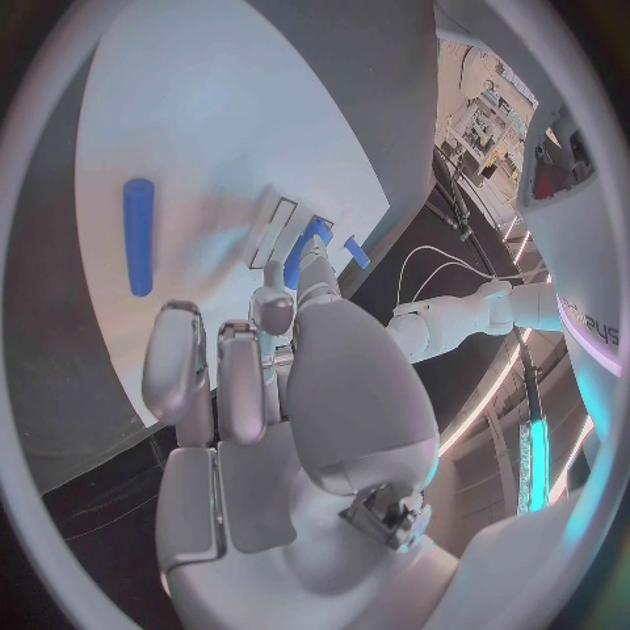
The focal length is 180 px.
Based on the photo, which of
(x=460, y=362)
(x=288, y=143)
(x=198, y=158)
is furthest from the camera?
(x=460, y=362)

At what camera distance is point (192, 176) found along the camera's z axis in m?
0.070

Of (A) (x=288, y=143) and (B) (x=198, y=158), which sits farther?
(A) (x=288, y=143)

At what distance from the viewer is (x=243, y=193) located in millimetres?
101

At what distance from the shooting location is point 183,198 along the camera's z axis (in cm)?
7.4

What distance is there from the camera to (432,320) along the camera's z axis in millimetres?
350

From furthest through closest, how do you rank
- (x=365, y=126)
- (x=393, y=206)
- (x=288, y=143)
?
1. (x=393, y=206)
2. (x=365, y=126)
3. (x=288, y=143)

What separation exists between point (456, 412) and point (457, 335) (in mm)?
1018

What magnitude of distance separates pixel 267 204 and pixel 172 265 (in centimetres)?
7.5

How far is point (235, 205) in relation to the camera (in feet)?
0.337

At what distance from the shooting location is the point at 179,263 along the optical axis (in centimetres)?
9.8

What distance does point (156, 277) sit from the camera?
0.090m

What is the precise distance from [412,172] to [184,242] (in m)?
0.380

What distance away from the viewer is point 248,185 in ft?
0.325

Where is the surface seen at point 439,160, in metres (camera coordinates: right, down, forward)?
(0.477, -0.451, 0.449)

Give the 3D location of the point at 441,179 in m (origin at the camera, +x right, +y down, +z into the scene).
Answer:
(0.522, -0.426, 0.501)

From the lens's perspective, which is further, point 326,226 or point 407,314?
point 407,314

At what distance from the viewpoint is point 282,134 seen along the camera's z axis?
88 mm

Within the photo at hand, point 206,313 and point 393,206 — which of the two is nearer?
point 206,313

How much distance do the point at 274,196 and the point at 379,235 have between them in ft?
1.165

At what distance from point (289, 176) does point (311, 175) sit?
2.4 cm

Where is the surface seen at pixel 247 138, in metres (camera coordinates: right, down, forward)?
(-0.034, -0.078, 0.076)

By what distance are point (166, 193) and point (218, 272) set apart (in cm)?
7.1
